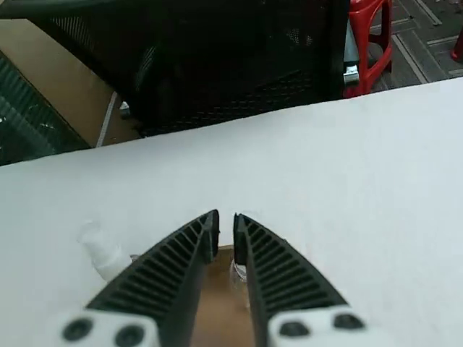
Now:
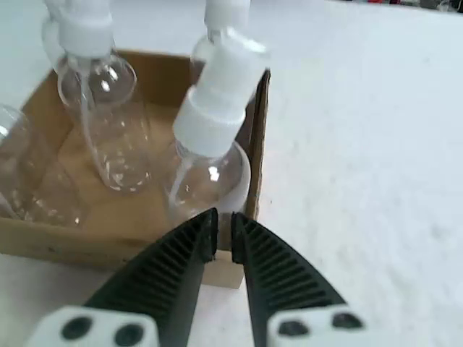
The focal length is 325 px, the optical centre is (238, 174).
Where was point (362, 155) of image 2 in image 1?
[384, 275]
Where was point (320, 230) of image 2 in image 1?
out of view
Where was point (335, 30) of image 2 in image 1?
[324, 133]
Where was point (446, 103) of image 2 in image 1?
[449, 186]
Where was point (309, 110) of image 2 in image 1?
[324, 234]
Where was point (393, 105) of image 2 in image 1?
[398, 204]
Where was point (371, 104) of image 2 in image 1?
[378, 210]
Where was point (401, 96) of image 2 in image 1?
[404, 191]
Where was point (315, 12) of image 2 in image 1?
[301, 118]
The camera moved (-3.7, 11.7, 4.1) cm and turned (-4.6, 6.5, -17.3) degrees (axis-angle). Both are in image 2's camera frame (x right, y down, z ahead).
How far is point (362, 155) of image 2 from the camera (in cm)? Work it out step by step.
Match in image 1: (384, 275)
Lens distortion: small
Corrected for the turn = (384, 275) rotated by (4.6, -6.5, 17.3) degrees = (309, 275)
Shift in y = 275 − 155 = 120 px
Pixels from centre = 275 − 174 = 101 px
Depth = (focal length × move down − pixels from centre × move ahead) ÷ shift = (325 × 11.7 − 101 × 4.1) ÷ 120 = (3802.5 − 414.1) ÷ 120 = 3388.4 ÷ 120 = 28.2 cm
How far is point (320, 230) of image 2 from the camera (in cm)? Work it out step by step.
Match in image 1: out of view, so can't triangulate
Estimated depth ≈ 23.9 cm
